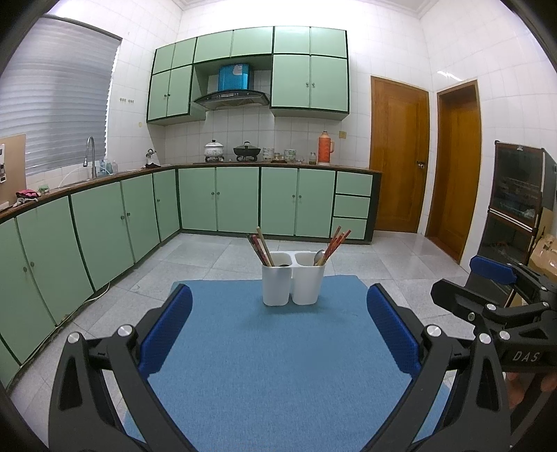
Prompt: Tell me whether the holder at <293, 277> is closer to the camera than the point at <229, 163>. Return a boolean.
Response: True

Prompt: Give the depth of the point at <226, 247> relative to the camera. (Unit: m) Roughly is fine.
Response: 2.01 metres

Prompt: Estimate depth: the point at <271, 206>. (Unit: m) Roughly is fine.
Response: 2.11 metres

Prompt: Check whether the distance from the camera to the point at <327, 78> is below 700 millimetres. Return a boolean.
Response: False

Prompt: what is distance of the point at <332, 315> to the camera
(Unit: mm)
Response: 476 millimetres

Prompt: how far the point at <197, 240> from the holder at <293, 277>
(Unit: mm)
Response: 1862 millimetres

